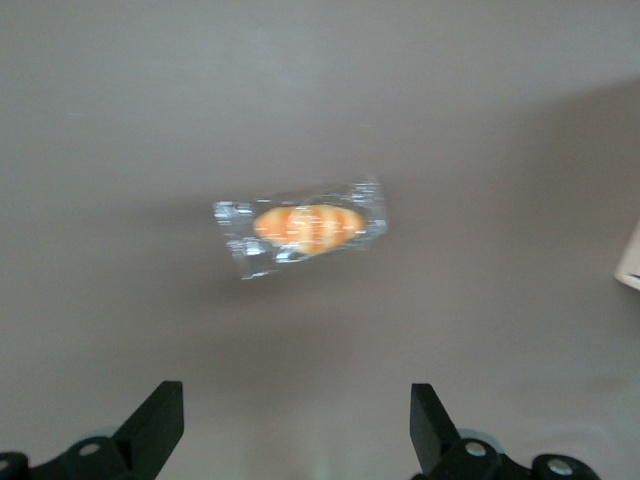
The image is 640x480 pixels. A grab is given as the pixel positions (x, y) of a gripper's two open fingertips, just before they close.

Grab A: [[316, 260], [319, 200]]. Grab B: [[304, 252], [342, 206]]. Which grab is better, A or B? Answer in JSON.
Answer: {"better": "A", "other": "slips"}

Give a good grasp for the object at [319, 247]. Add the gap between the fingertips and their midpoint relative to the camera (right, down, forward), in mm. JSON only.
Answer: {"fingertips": [[313, 197], [316, 261]], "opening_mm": 86, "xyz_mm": [-10, -19, 508]}

